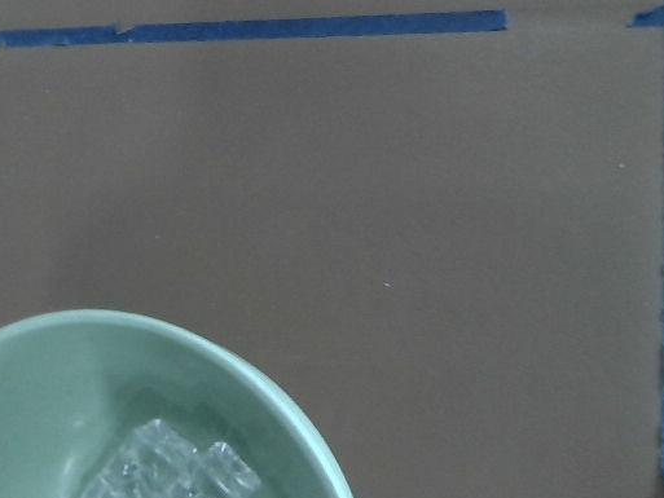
Looking at the ice at pixel (163, 496) and the surface at (17, 278), the camera sits closer to the ice at pixel (163, 496).
Looking at the surface at (333, 86) and the bowl at pixel (52, 379), the camera sits closer to the bowl at pixel (52, 379).
Looking at the surface at (52, 453) and the surface at (586, 378), the camera sits closer to the surface at (52, 453).
Going straight from the surface at (313, 16) to the bowl at pixel (52, 379) covers 21 cm.
The distance between the lens and the surface at (452, 305) is 27 cm.
From the lens, the surface at (313, 16) is about 30 cm away.
The distance from the camera to the surface at (581, 308) is 26 cm.
